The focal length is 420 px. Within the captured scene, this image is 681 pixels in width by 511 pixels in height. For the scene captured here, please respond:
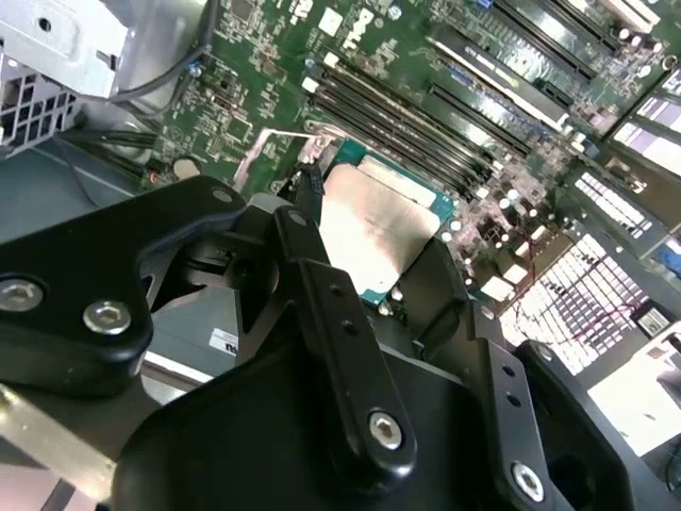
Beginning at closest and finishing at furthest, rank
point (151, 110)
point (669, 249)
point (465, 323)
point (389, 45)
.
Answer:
point (465, 323) < point (669, 249) < point (389, 45) < point (151, 110)

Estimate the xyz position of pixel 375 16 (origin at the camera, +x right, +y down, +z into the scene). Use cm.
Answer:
(2.3, -15.3, 27.1)

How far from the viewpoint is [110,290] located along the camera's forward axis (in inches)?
2.67

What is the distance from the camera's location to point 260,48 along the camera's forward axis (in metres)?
0.284

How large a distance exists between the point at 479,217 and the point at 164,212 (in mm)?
299

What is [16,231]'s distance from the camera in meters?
0.253

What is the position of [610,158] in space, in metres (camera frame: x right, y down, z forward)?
(0.185, -0.064, 0.285)

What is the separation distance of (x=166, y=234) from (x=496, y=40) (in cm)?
27.2

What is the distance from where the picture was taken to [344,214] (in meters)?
0.145

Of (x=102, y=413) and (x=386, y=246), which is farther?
(x=386, y=246)

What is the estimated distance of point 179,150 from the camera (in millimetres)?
323

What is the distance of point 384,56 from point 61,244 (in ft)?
0.860

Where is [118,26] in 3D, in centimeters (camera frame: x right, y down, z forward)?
(-10.9, -11.1, 20.5)

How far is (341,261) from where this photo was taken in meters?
0.155

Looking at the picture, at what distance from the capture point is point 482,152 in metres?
0.315

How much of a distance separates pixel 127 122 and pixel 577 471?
1.175ft

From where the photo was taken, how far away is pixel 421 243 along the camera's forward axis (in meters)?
0.151

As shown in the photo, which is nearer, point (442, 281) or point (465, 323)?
point (465, 323)

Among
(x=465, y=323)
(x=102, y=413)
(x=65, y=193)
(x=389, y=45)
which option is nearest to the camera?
(x=102, y=413)

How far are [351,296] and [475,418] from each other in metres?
0.034

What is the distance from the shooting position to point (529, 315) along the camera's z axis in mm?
425

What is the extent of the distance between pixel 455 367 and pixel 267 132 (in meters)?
0.203

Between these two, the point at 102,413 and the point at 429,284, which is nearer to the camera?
the point at 102,413
